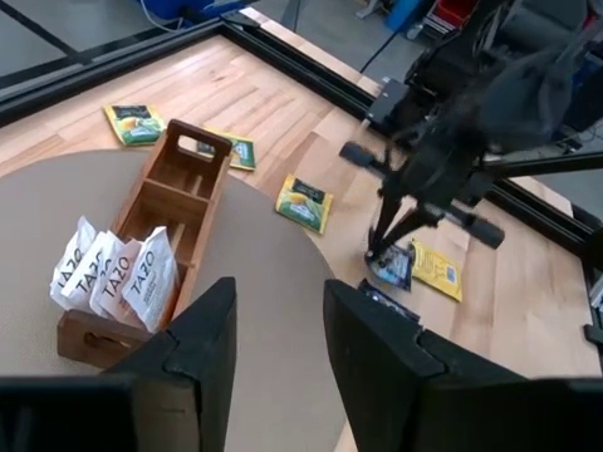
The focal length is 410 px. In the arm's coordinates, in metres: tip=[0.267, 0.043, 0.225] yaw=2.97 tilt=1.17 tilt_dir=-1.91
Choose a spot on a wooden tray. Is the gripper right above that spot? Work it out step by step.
Wooden tray: at (168, 206)
Where the gripper would land: below the image
Offset right in the image ≈ -0.019 m
Offset up in the image ≈ 0.230 m
Image right, in the arm's axes = (cos(yaw), sin(yaw)) = (cos(2.97), sin(2.97)) = (-0.985, 0.171)
Image up, in the arm's axes = (-sin(yaw), cos(yaw)) = (-0.171, -0.985)
Move = offset right × image right + offset up × image up = -0.019 × (-0.985, 0.171) + 0.230 × (-0.171, -0.985) = (-0.021, -0.230) m
Goal = tip + move = (0.267, 0.043) + (-0.021, -0.230) = (0.246, -0.187) m
Length of the move = √((-0.021)² + (-0.230)²) = 0.231 m
Lined up (within 0.02 m)? 0.231 ≥ 0.02, so no
